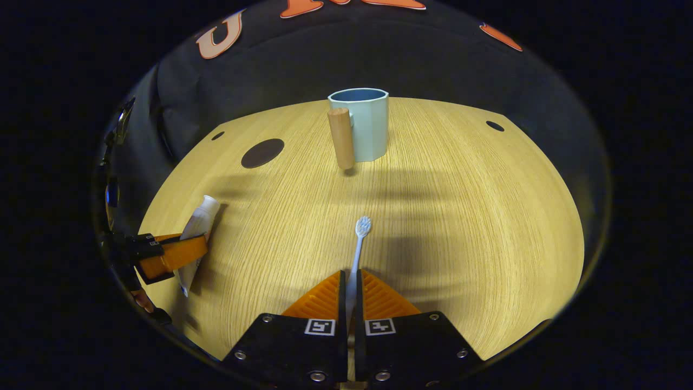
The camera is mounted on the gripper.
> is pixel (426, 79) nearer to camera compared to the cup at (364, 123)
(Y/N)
N
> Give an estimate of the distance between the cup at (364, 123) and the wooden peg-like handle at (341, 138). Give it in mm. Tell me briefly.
About 46 mm apart.
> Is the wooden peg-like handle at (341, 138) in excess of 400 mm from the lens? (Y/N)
N
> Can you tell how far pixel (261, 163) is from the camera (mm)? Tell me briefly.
It's roughly 279 mm from the lens.
